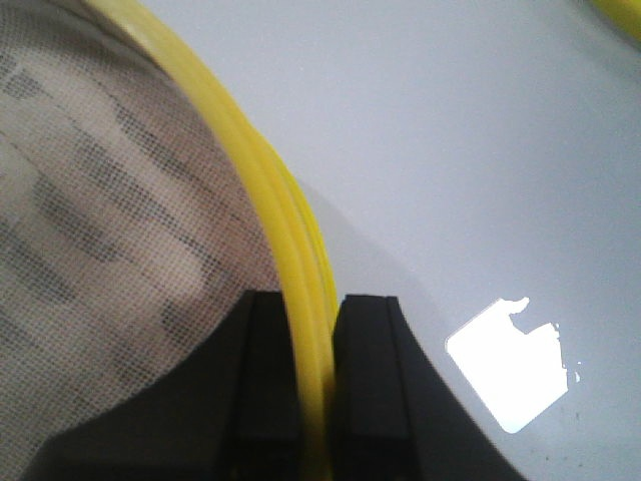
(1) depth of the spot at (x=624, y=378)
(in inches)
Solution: 8.7 inches
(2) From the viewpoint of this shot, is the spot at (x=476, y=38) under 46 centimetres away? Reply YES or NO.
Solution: YES
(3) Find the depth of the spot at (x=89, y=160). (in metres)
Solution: 0.140 metres
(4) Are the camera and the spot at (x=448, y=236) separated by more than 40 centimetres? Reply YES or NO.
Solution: NO
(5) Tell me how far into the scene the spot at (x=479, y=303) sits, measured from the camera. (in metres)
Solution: 0.222 metres
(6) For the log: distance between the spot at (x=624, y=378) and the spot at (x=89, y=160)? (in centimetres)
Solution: 23.4 centimetres
